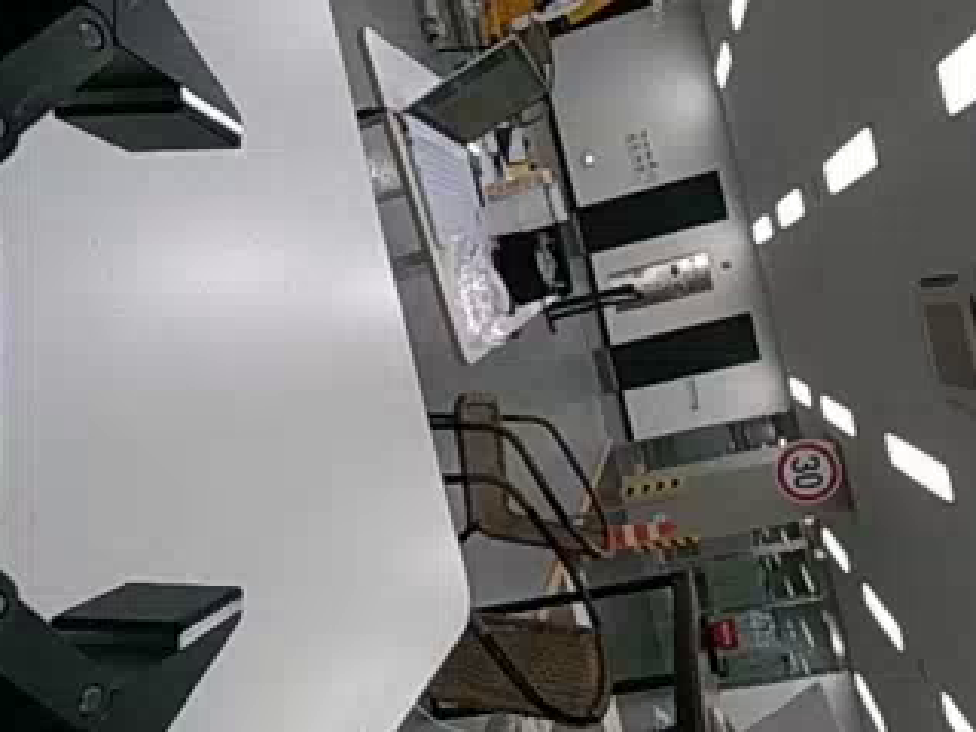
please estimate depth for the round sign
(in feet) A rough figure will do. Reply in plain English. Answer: About 15 feet.
